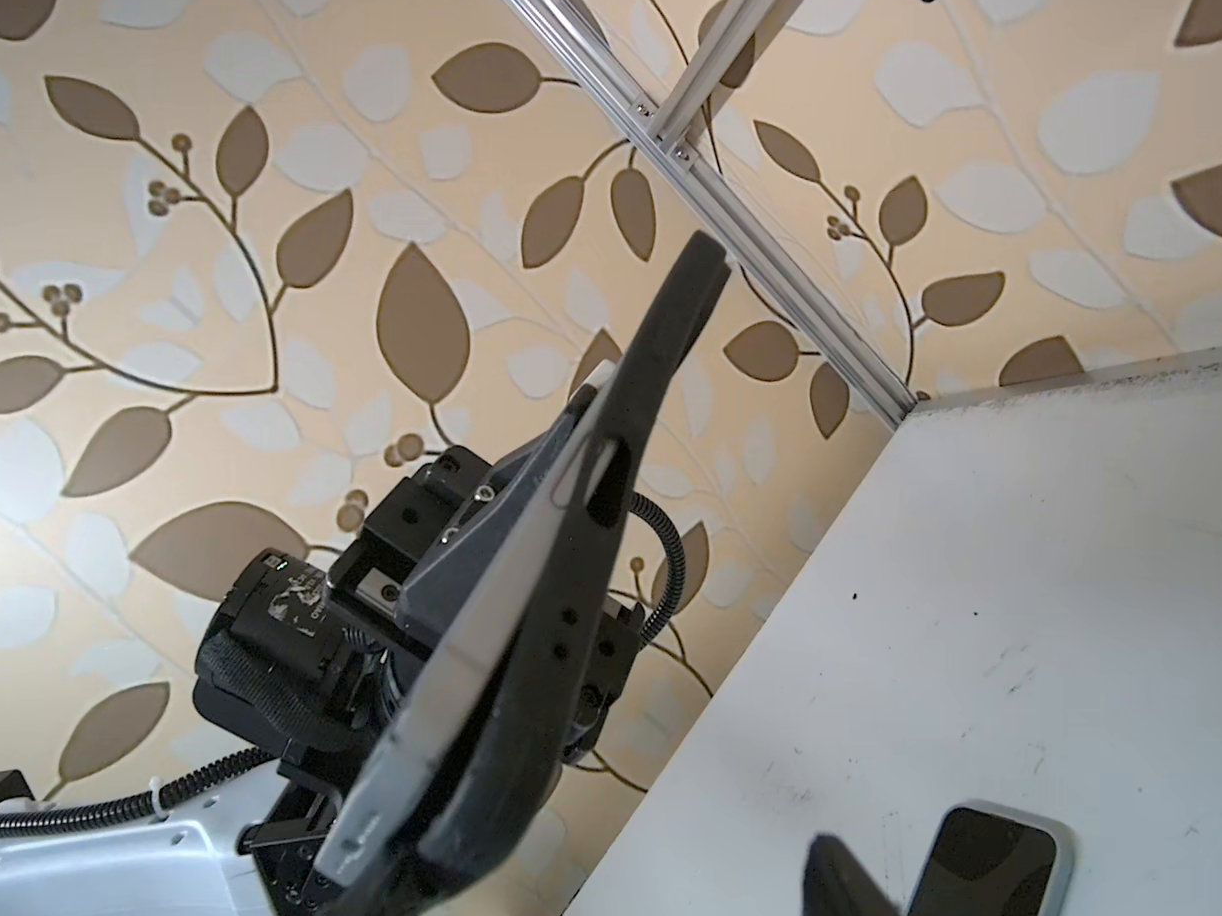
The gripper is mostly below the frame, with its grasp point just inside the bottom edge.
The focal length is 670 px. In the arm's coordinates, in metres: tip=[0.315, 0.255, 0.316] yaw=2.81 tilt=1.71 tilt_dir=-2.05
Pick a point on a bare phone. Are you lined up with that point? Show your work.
Bare phone: at (989, 907)
Spot straight below the gripper: (604, 877)
Gap right in the picture ≈ -0.014 m (measured parallel to the ground, though from here the point appears right of the landing spot)
Gap up in the picture ≈ 0.210 m (measured parallel to the ground, though from here the point appears below the landing spot)
Picture right, in the arm's axes = (cos(yaw), sin(yaw)) = (cos(2.81), sin(2.81)) = (-0.946, 0.326)
Picture up, in the arm's axes = (-sin(yaw), cos(yaw)) = (-0.326, -0.946)
Move = gap right × picture right + gap up × picture up = -0.014 × (-0.946, 0.326) + 0.210 × (-0.326, -0.946) = (-0.055, -0.203) m
Goal = tip + move = (0.315, 0.255) + (-0.055, -0.203) = (0.260, 0.052) m
Length of the move = √((-0.055)² + (-0.203)²) = 0.210 m
Lined up (within 0.02 m)? 0.210 ≥ 0.02, so no
